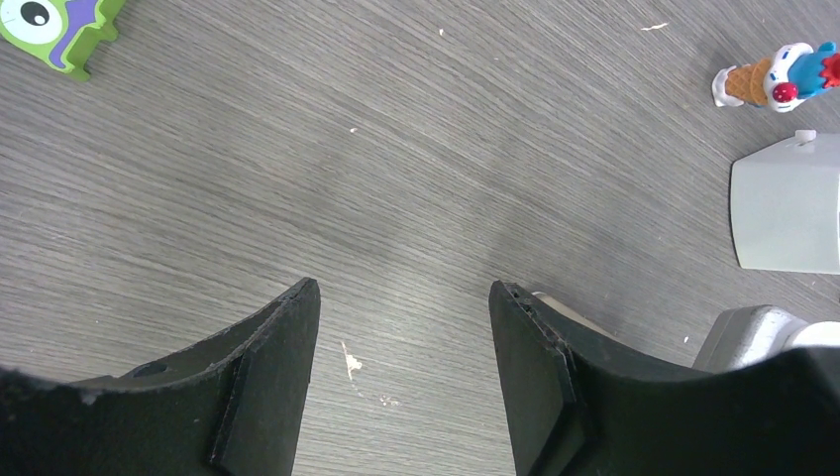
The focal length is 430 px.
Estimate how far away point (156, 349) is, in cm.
20.2
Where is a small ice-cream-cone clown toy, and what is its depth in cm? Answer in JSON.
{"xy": [791, 76], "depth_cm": 26.4}
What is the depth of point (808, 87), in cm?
25.9
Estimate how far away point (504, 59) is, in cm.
24.8
